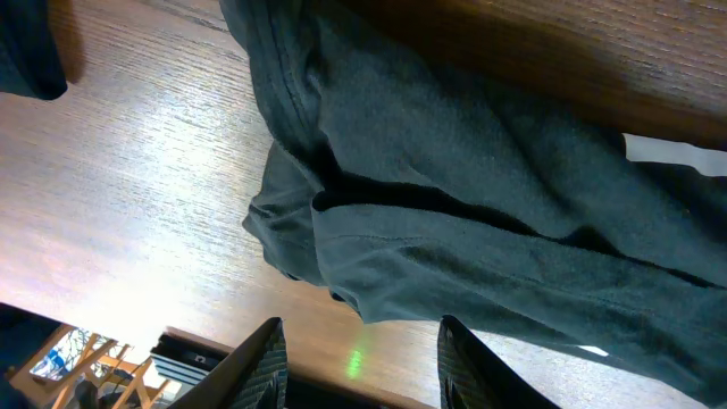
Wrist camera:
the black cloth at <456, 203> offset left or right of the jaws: 1.4 inches right
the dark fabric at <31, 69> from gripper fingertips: 7.7 inches
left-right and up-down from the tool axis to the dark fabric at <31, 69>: 6.0 inches left, 2.1 inches up
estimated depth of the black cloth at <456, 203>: 5.7 inches
